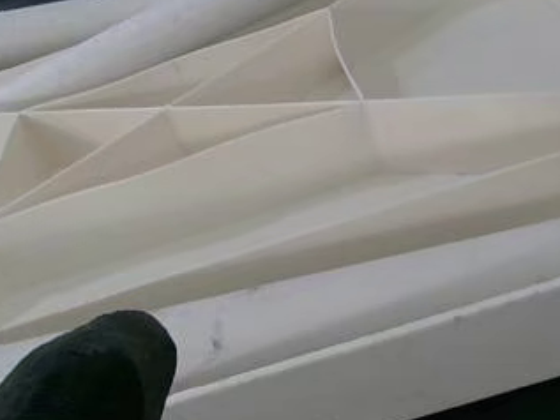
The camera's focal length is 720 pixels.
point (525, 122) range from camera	0.232 m
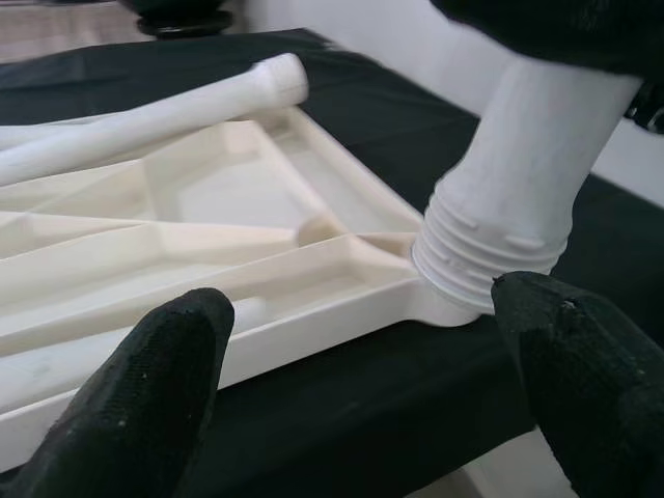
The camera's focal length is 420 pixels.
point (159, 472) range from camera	0.065 m
